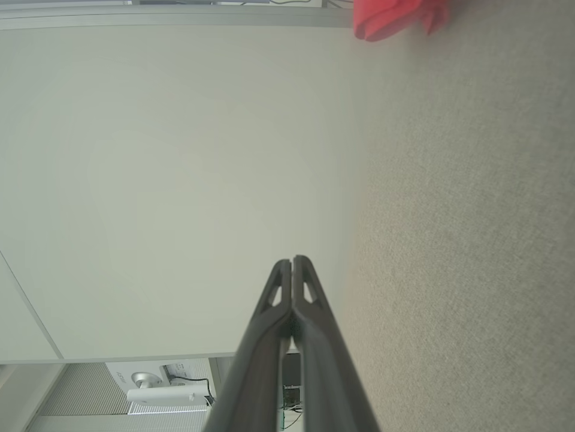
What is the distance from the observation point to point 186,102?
56.1 centimetres

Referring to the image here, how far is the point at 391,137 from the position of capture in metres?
0.280

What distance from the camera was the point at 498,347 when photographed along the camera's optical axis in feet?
0.477

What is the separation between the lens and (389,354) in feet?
0.914

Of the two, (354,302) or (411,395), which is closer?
(411,395)

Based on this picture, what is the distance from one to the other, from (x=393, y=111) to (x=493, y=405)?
23.7 cm

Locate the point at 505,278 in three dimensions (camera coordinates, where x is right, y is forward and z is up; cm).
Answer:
(10.9, 14.3, -3.1)

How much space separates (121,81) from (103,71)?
0.106 ft

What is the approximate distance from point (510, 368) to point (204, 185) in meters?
0.577

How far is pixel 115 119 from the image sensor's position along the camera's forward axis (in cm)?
56.3

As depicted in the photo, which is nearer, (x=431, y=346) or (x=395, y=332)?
(x=431, y=346)

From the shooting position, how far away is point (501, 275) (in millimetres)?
146

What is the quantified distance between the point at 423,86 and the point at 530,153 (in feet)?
0.373

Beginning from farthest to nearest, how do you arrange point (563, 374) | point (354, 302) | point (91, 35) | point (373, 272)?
1. point (91, 35)
2. point (354, 302)
3. point (373, 272)
4. point (563, 374)

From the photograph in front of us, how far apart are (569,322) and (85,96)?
69.6 centimetres

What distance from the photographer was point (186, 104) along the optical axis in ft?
1.842

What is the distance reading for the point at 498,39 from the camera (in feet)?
0.512

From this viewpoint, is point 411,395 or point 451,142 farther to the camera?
point 411,395

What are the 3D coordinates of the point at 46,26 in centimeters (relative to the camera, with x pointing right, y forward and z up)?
(-40.5, 50.5, 31.8)

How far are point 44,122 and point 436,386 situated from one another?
72.9cm

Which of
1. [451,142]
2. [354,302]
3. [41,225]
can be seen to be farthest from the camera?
[41,225]

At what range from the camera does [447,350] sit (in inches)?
7.34

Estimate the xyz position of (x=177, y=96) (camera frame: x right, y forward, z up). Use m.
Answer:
(-0.200, 0.556, 0.215)
